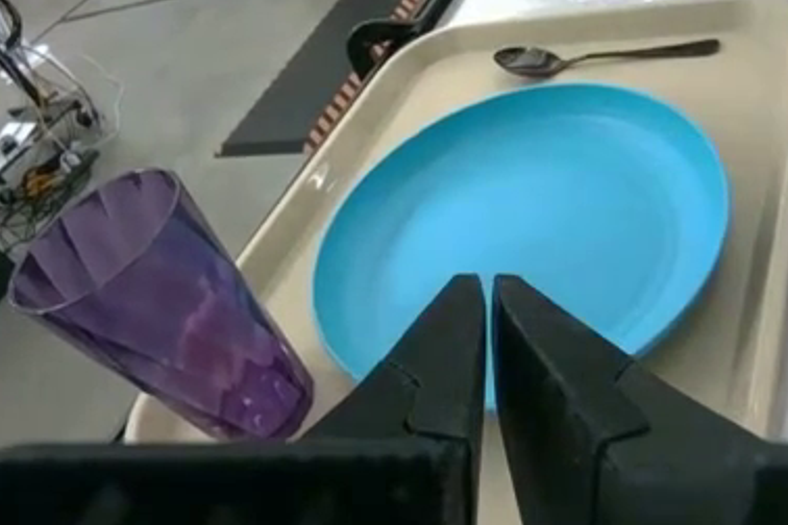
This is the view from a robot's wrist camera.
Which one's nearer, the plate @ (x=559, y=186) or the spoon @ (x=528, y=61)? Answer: the plate
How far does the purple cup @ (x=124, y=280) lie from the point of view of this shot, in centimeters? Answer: 29.8 centimeters
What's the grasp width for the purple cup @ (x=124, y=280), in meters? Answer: 0.077 meters
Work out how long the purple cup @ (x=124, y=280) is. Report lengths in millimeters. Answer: 173 millimeters
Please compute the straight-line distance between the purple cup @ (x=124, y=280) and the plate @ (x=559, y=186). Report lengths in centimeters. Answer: 27.3 centimeters
